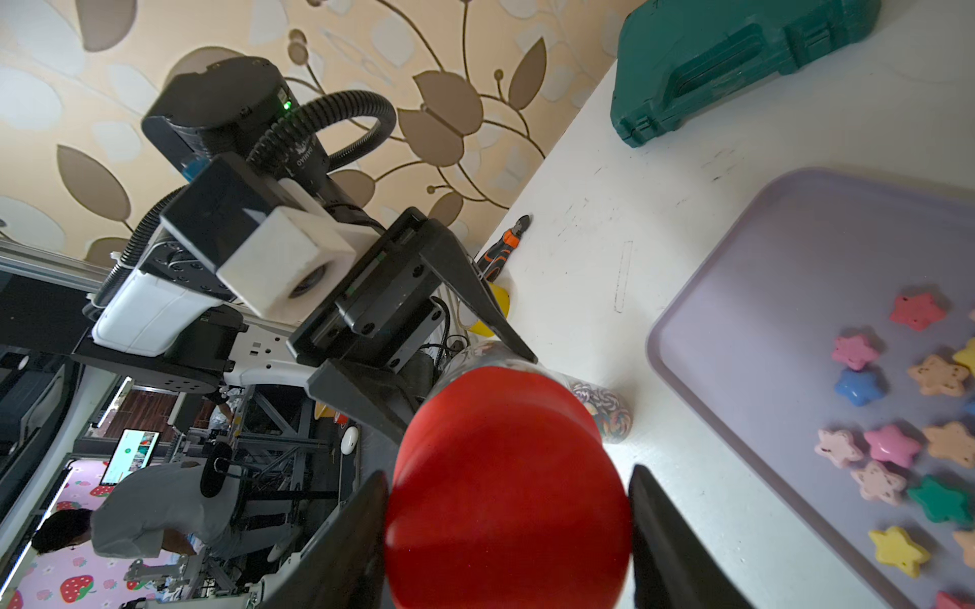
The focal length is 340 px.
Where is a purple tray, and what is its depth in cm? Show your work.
Position in the image: (838, 242)
Opposite edges: (810, 169), (810, 526)
Apparent size = 526 - 169 = 357 px
Real size ≈ 26.9 cm
Depth = focal length × real size / apparent size = 340 × 26.9 / 357 = 25.6 cm
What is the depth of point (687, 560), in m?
0.07
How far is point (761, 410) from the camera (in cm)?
27.9
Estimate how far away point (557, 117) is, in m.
0.67
